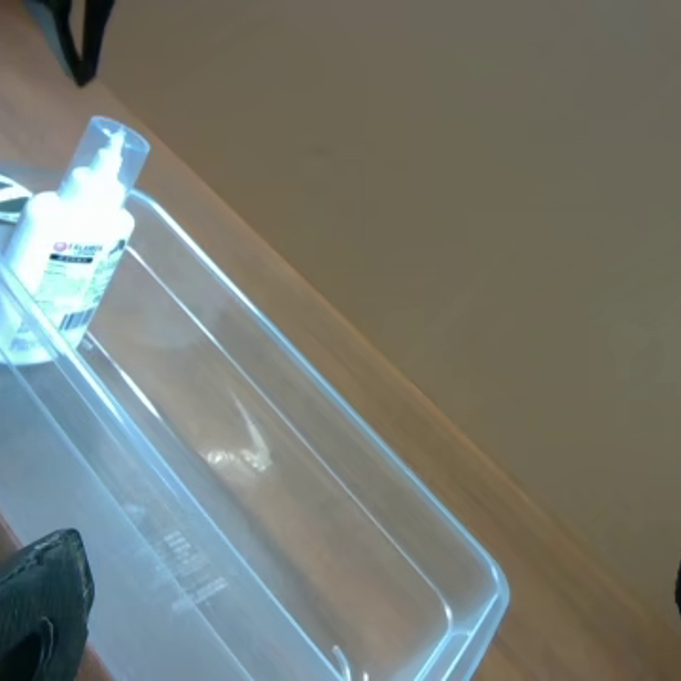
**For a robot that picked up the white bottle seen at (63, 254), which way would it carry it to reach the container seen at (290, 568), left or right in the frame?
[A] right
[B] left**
[A] right

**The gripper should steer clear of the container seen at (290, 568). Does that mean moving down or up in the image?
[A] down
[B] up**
[B] up

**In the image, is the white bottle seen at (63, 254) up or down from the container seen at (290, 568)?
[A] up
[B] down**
[A] up

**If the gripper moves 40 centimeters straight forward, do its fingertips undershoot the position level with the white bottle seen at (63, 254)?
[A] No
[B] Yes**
[A] No

